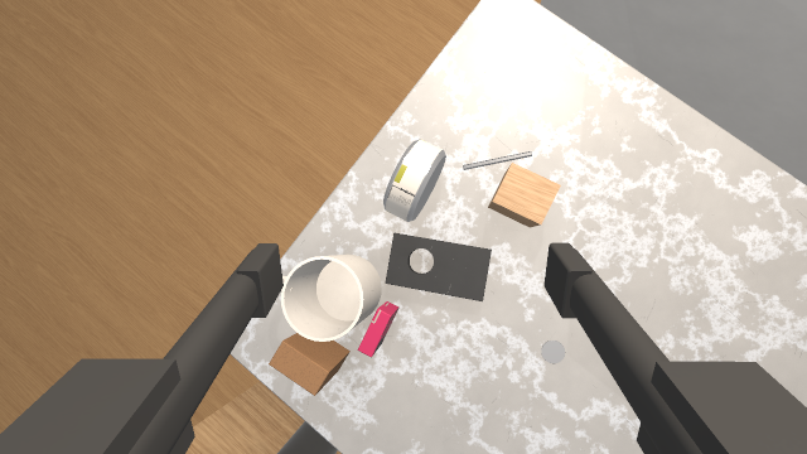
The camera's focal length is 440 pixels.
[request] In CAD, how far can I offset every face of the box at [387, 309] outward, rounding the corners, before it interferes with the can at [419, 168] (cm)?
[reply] 9.4 centimetres
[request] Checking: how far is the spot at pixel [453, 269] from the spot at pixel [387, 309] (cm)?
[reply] 8.4 centimetres
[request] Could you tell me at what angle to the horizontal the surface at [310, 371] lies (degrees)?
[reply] 1 degree
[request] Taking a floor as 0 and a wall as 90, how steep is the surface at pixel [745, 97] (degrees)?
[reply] 90 degrees
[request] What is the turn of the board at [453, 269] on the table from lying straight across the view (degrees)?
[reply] 10 degrees
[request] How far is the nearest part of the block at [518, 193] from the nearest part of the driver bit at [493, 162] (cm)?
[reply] 1.3 centimetres
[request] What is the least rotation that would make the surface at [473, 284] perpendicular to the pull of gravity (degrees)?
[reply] 0 degrees
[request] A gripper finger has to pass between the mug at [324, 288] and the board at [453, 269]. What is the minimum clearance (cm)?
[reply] 0.8 centimetres
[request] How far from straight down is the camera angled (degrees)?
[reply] 7 degrees
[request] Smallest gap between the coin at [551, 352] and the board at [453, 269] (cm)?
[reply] 8.3 centimetres
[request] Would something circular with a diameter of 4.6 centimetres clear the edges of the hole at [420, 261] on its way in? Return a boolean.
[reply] False
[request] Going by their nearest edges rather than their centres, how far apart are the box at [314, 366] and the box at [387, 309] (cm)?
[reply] 2.8 centimetres
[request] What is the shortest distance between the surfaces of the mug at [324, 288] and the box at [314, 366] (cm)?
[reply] 2.0 centimetres
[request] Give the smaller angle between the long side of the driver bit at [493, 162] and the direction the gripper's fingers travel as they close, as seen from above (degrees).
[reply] 11 degrees
